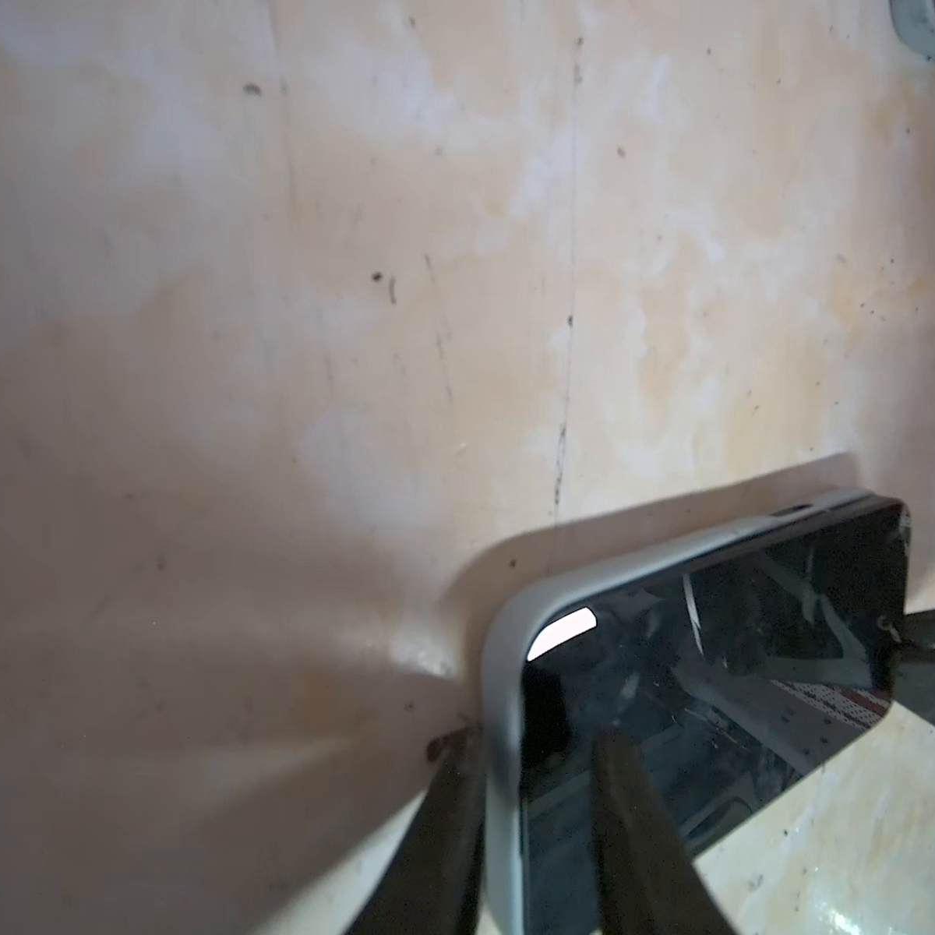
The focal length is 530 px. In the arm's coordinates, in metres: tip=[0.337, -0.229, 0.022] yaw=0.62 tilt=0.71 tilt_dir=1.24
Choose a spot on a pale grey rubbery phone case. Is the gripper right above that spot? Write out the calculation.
Pale grey rubbery phone case: pixel (503, 729)
Spot straight below the gripper: (534, 765)
Error right in the image: about -0.005 m
Error up in the image: about 0.007 m
Image right, in the arm's axes = (cos(yaw), sin(yaw)) = (cos(0.62), sin(0.62)) = (0.814, 0.581)
Image up, in the arm's axes = (-sin(yaw), cos(yaw)) = (-0.581, 0.814)
Move = error right * image right + error up * image up = -0.005 * (0.814, 0.581) + 0.007 * (-0.581, 0.814) = (-0.008, 0.003) m
Goal = tip + move = (0.337, -0.229) + (-0.008, 0.003) = (0.329, -0.226) m
Length of the move = sqrt((-0.008)^2 + 0.003^2) = 0.009 m
Lined up (within 0.02 m)? 0.009 < 0.02, so yes
